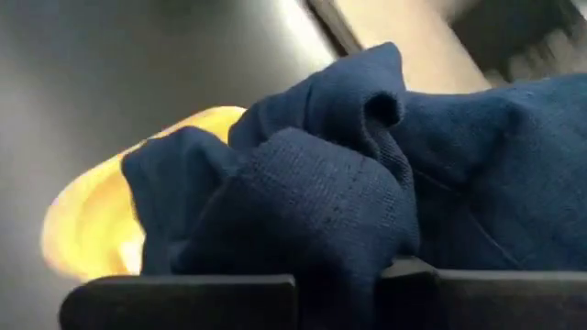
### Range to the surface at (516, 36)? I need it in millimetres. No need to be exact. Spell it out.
two thousand two hundred thirty-one millimetres

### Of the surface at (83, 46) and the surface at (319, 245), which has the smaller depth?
the surface at (319, 245)

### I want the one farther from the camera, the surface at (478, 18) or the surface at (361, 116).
the surface at (478, 18)

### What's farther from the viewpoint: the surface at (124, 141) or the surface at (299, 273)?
the surface at (124, 141)

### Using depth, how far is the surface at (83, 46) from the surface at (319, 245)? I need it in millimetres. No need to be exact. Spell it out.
three hundred ninety-eight millimetres

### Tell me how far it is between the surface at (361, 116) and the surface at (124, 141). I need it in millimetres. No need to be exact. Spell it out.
three hundred twenty-one millimetres

